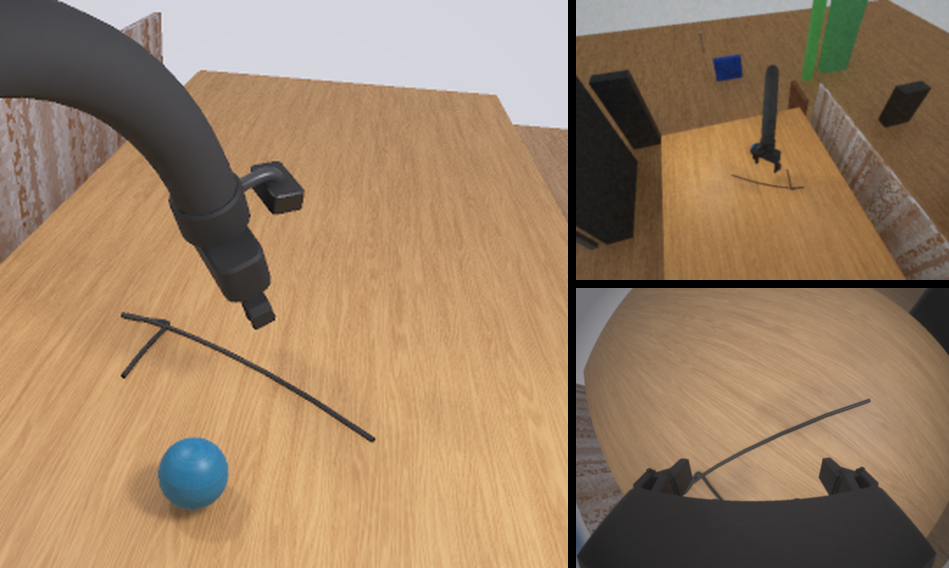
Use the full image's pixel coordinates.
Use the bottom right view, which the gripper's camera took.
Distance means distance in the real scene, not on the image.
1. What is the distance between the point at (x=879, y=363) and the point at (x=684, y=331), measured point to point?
17.3 inches
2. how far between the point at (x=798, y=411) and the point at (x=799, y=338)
5.4 inches
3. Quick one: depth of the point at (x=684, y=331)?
11.5 inches
